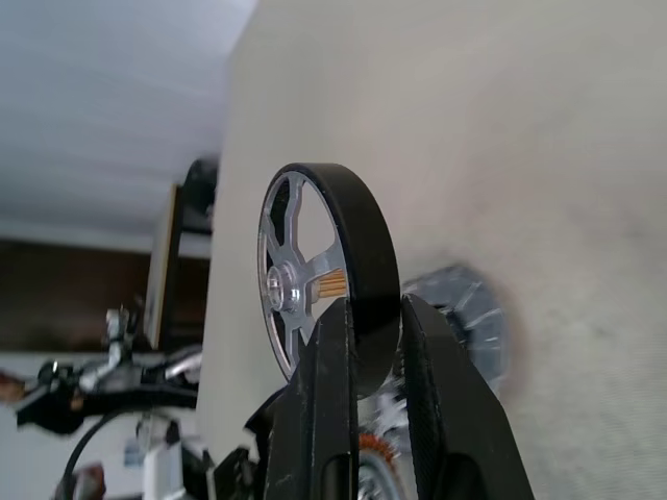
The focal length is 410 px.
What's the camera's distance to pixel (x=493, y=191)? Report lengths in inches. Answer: 7.7 in
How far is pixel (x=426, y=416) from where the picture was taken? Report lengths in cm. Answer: 6.8 cm
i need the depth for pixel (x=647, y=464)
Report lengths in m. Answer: 0.135 m
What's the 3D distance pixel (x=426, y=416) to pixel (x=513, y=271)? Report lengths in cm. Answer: 13.1 cm
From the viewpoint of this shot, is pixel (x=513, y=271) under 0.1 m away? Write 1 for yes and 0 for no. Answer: 0
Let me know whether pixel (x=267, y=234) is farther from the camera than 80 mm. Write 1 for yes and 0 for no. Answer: 1
